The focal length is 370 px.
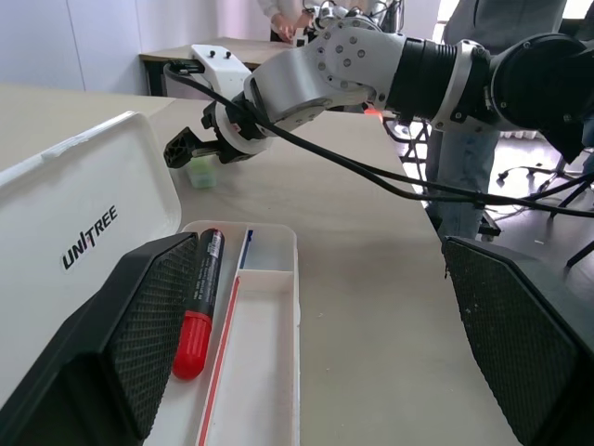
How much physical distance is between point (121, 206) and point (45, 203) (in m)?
0.06

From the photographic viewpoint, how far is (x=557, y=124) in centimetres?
25.1

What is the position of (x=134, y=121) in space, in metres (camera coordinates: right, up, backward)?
(-0.094, 0.061, -0.212)

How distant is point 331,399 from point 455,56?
25.4 cm

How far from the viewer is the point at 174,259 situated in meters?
0.08

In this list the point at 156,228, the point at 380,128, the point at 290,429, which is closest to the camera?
the point at 290,429

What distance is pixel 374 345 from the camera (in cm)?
21.1

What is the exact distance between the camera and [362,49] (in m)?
0.27

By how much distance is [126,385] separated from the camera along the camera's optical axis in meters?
0.06

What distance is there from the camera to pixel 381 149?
535 mm

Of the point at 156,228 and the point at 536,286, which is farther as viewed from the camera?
the point at 156,228

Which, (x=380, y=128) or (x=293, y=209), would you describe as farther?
(x=380, y=128)

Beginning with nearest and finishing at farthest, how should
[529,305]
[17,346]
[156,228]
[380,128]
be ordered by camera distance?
[529,305] < [17,346] < [156,228] < [380,128]

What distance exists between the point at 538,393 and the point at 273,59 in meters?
0.29

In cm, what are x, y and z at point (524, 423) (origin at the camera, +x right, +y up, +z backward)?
(4.2, -3.7, -6.7)

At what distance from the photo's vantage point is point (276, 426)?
0.16 m

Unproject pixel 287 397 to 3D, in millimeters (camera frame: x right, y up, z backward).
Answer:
(-4, -83, -175)

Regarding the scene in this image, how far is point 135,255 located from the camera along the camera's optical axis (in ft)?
0.25

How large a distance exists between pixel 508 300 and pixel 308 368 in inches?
5.48

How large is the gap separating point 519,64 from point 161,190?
10.08 inches

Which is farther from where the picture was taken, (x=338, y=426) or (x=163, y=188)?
(x=163, y=188)

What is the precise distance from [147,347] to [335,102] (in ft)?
0.88

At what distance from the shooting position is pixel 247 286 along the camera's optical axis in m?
0.24
